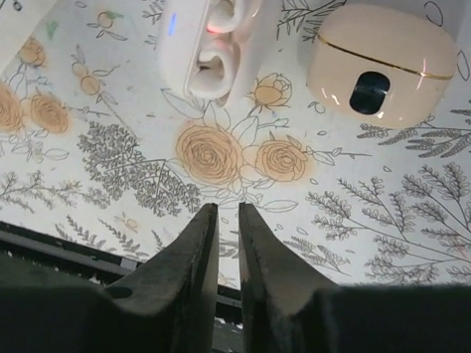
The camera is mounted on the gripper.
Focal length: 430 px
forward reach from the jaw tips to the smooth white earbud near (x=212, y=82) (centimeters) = 7
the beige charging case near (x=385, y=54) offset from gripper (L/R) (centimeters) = right by 6
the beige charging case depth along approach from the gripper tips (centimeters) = 5
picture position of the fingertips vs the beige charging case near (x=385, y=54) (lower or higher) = lower
